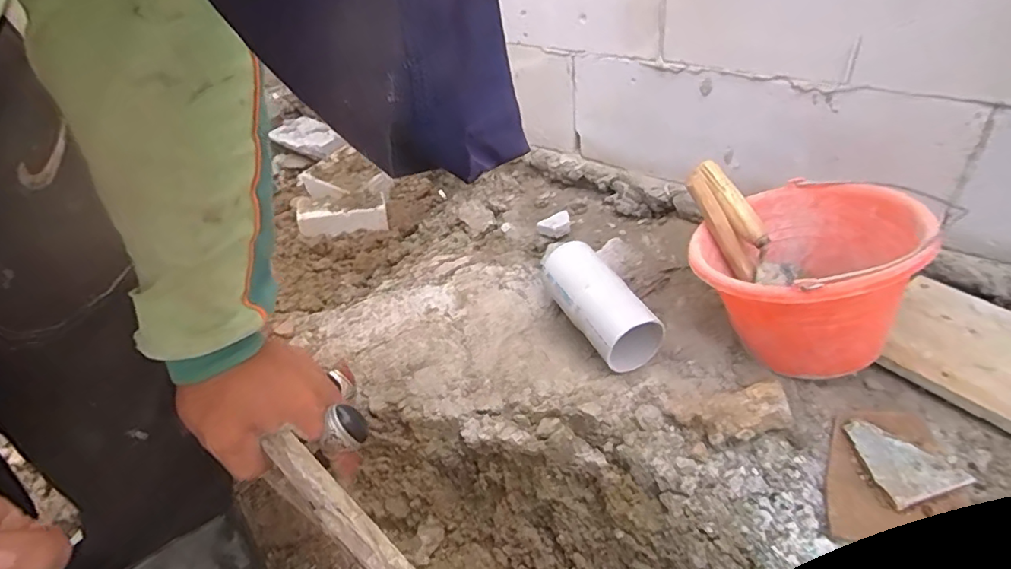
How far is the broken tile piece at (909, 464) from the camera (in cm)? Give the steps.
Edge pixels: (843, 425), (967, 486)
Physical span ≈ 14.5 cm
Apparent span = √((967 − 843)² + (486 − 425)²) = 138 px
Focal length ≈ 550 px
Distance = focal length × physical span / apparent span = 550 × 14.5 / 138 = 57.8 cm
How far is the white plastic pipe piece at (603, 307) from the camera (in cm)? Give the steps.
Edge pixels: (554, 247), (649, 361)
Physical span ≈ 21.3 cm
Apparent span = √((649 − 554)² + (361 − 247)²) = 148 px
Distance = focal length × physical span / apparent span = 550 × 21.3 / 148 = 79.2 cm
